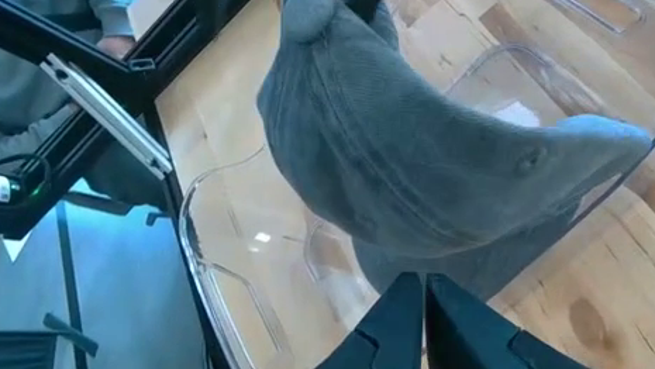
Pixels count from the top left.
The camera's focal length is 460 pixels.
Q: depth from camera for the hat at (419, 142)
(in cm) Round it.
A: 12 centimeters.
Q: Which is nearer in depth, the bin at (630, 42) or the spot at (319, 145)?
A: The spot at (319, 145).
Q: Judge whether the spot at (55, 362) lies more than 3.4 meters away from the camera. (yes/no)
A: No.
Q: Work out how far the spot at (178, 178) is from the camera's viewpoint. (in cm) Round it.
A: 50 centimeters.
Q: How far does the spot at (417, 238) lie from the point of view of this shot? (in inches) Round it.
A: 5 inches.
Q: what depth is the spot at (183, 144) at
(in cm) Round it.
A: 51 centimeters.
